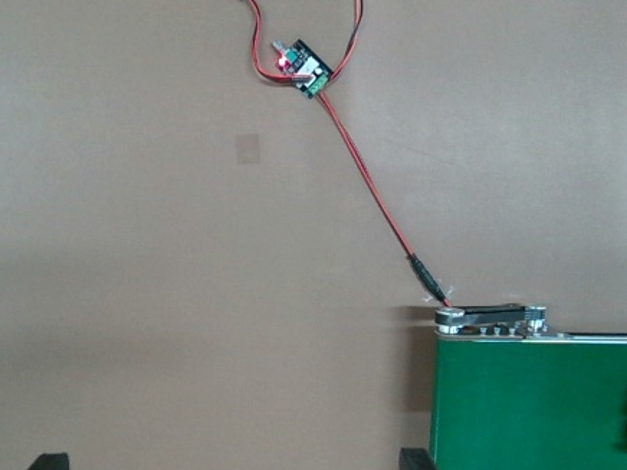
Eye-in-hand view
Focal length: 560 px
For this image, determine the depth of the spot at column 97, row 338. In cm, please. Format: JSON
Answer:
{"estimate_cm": 56}
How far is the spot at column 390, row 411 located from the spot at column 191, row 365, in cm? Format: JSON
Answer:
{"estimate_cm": 22}
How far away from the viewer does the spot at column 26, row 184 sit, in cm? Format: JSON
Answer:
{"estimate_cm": 54}
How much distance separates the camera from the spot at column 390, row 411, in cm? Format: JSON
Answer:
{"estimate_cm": 61}
